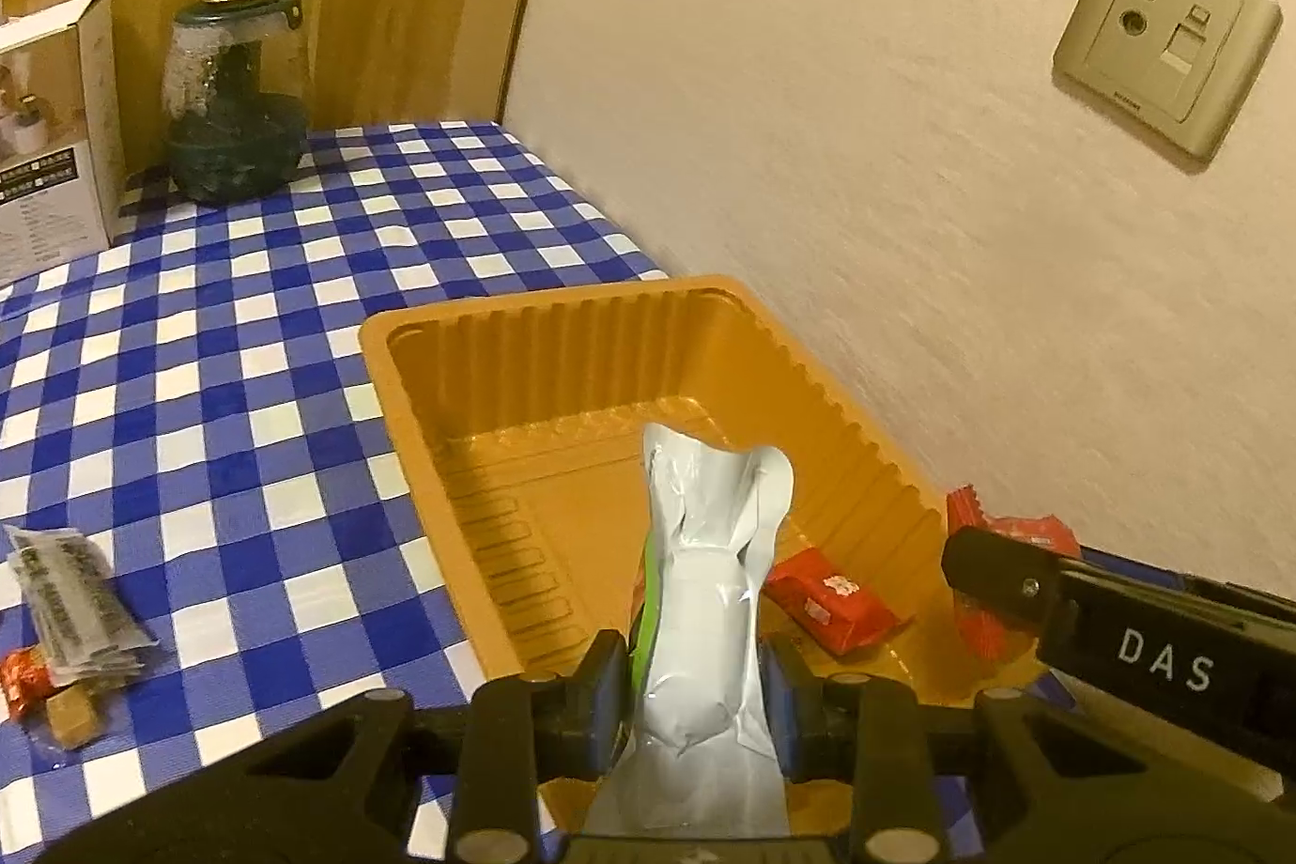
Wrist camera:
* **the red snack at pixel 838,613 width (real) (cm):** 3.0
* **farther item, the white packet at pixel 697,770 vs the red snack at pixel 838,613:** red snack
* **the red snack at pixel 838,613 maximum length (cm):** 5.5
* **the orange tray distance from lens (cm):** 35.2
